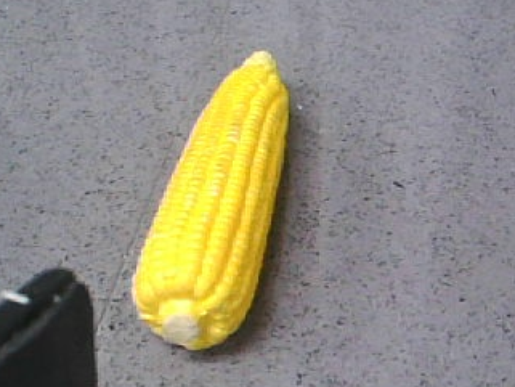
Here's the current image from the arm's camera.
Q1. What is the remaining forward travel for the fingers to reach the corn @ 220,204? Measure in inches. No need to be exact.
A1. 8

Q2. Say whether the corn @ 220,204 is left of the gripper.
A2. Yes

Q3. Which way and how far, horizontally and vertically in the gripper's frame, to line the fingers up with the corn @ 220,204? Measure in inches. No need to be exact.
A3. left by 2 and down by 3

